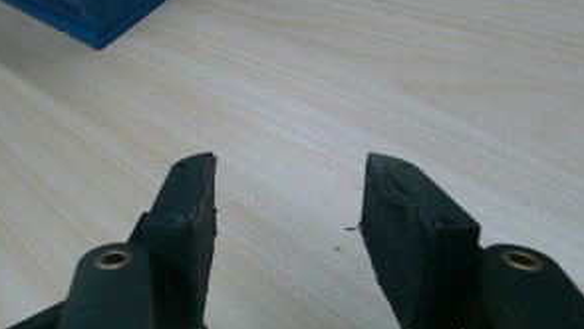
Q: i need the depth for the surface at (126, 161)
Round it.
A: 8 inches
Q: i need the depth for the surface at (292, 308)
Round it.
A: 6 inches
Q: i need the depth for the surface at (155, 226)
Round it.
A: 3 inches
